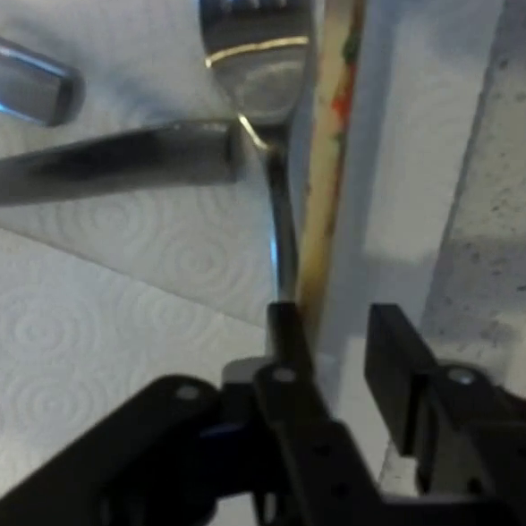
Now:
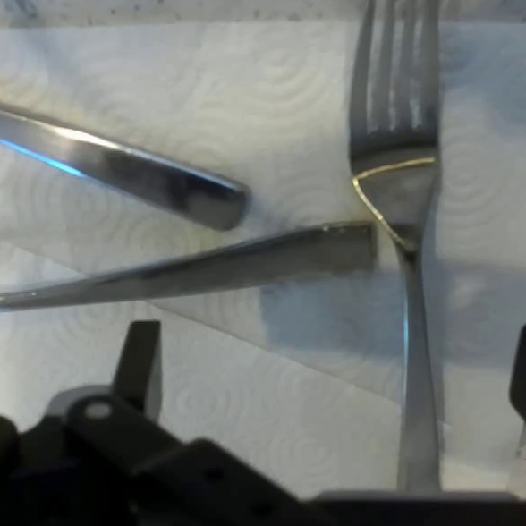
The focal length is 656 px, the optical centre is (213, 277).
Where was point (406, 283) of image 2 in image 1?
[272, 199]
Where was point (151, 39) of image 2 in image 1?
out of view
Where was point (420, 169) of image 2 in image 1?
[290, 51]
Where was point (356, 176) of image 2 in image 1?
[210, 58]
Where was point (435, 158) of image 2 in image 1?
[307, 36]
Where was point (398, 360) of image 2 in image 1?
[269, 286]
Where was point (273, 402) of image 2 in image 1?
[129, 332]
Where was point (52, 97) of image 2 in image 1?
out of view
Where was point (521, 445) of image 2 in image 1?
hidden
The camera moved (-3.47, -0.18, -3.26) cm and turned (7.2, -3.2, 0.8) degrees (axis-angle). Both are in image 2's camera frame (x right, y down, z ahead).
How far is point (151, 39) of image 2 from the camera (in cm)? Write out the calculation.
Same point in image 1: out of view, so can't triangulate
Depth: about 18.1 cm
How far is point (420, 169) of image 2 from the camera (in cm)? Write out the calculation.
Same point in image 1: (290, 51)
Lens distortion: small
Corrected for the turn = (290, 51) rotated by (-7.2, 3.2, -0.8) degrees = (322, 137)
Shift in x = 322 - 420 = -98 px
Pixels from centre = 322 - 213 = 109 px
Depth = (focal length * move right - pixels from centre * move ahead) / shift = (656 * (-3.47) - 109 * (-3.26)) / (-98) = (-2276.32 - (-355.34)) / (-98) = -1920.98 / (-98) = 19.6 cm
